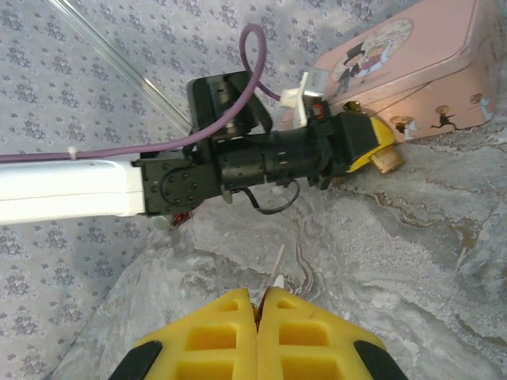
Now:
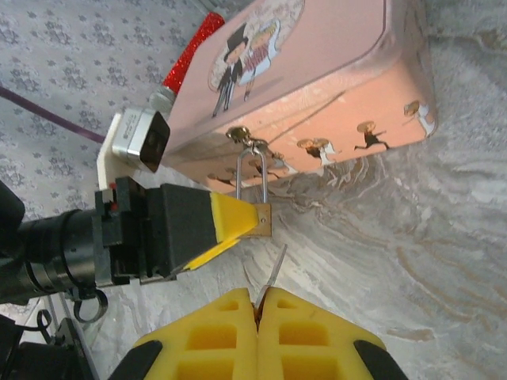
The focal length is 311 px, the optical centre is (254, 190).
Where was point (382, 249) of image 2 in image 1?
hidden
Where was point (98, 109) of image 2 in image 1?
[105, 225]
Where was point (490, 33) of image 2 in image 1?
[381, 194]
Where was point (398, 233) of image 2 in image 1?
hidden
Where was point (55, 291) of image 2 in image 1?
moved
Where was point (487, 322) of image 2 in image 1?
out of view
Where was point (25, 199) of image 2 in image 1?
[25, 308]
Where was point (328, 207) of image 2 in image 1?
hidden
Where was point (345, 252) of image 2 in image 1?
hidden
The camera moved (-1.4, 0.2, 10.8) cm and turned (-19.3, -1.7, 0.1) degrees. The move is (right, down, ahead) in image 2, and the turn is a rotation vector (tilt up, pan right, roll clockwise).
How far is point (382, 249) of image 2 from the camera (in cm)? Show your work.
In image 1: hidden, so can't triangulate
Depth ≈ 20.0 cm
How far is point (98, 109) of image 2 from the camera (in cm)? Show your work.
In image 1: (105, 225)
Lens distortion: small
With the camera's turn undone = (105, 225) rotated by (19.3, 1.7, -0.1) degrees = (114, 119)
Parallax in x = 114 - 98 = 16 px
Pixels from centre = 114 - 254 = -140 px
Depth = (focal length * move right - pixels from centre * move ahead) / parallax = (311 * (-1.4) - (-140) * 10.8) / 16 = (-435.4 - (-1512)) / 16 = 1076.6 / 16 = 67.3 cm
